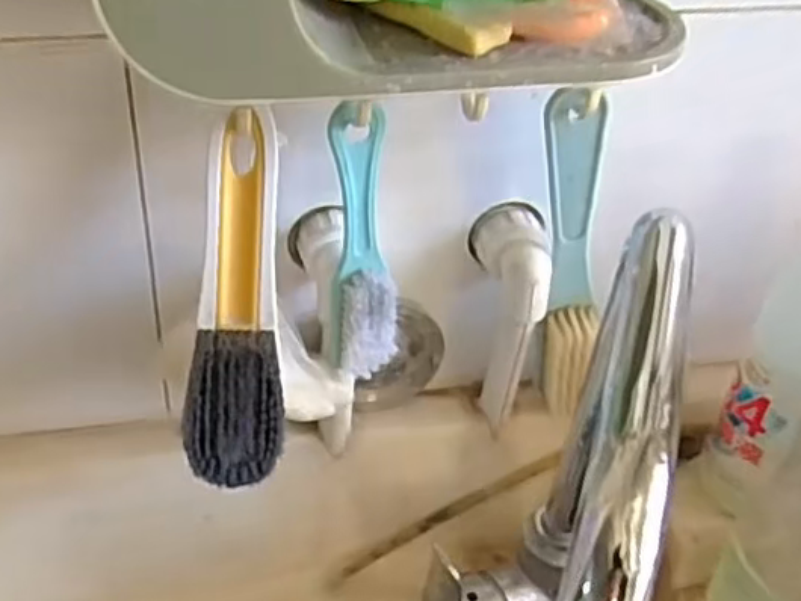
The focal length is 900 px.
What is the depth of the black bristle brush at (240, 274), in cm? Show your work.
Edge pixels: (235, 107), (235, 488)
Real size across the view ≈ 18.0 cm
Size in pixels = 488 - 107 = 381 px
Distance from the camera = focal length · real size / size in pixels = 900 · 18.0 / 381 = 42.5 cm
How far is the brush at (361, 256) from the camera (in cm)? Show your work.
Edge pixels: (361, 101), (364, 378)
Real size across the view ≈ 13.9 cm
Size in pixels = √((364 - 361)² + (378 - 101)²) = 277 px
Distance from the camera = focal length · real size / size in pixels = 900 · 13.9 / 277 = 45.2 cm
